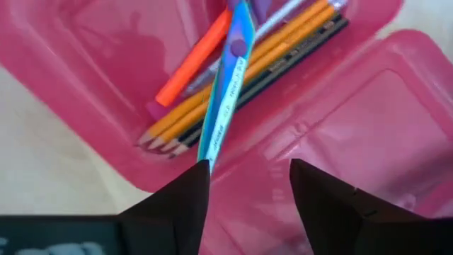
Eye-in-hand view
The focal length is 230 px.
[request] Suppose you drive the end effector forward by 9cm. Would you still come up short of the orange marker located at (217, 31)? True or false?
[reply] false
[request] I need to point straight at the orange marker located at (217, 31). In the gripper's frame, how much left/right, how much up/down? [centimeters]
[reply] left: 1.7; up: 6.2
